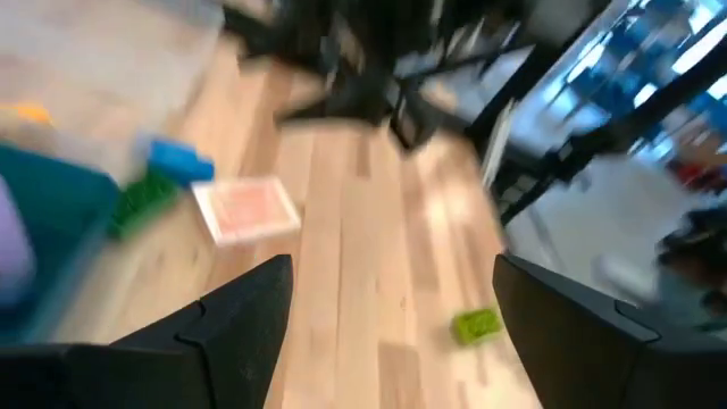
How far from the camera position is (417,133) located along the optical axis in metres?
0.263

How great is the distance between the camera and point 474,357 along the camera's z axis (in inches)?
15.85

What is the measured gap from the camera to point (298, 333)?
1.063ft

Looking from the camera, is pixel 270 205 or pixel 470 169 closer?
pixel 270 205

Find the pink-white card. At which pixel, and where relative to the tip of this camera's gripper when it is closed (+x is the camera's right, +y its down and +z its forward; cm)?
[245, 210], offset (-12.7, -1.6, 25.0)

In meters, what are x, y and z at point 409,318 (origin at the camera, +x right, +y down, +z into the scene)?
(0.047, 0.119, 0.394)

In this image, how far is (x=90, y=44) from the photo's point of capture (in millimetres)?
418

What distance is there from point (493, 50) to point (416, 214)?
1.023ft

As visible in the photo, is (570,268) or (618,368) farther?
(570,268)

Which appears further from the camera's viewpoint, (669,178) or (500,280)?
(669,178)

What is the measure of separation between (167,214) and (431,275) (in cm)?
29.6

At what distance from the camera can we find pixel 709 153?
4.435 metres

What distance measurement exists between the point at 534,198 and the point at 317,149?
569 mm

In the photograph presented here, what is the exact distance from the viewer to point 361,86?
0.252 metres

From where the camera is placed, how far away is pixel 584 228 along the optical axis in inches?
111.22

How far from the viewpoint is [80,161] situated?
329 mm

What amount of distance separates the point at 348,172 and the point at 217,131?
171 millimetres

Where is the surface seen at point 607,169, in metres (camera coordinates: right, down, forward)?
(2.661, -0.421, 4.024)
